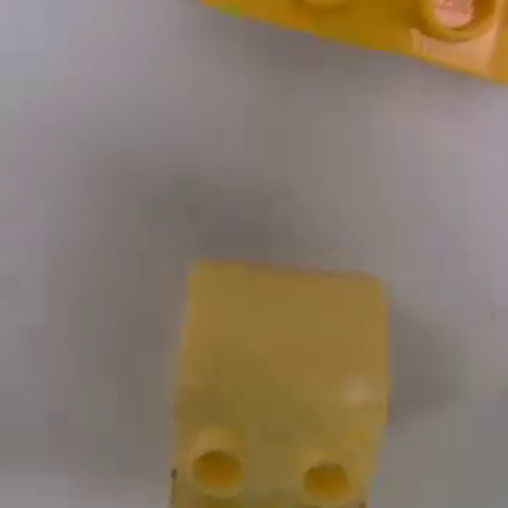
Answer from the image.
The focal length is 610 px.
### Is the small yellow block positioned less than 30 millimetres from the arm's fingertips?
Yes.

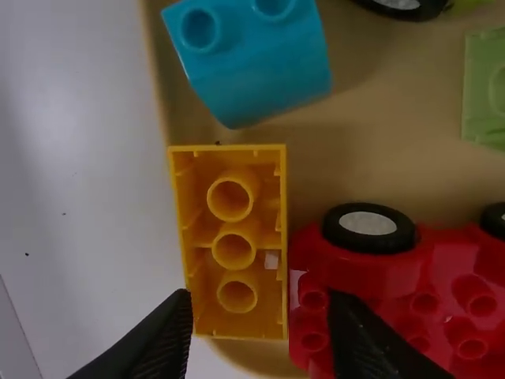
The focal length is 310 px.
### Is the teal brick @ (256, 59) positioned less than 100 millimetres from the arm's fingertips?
Yes.

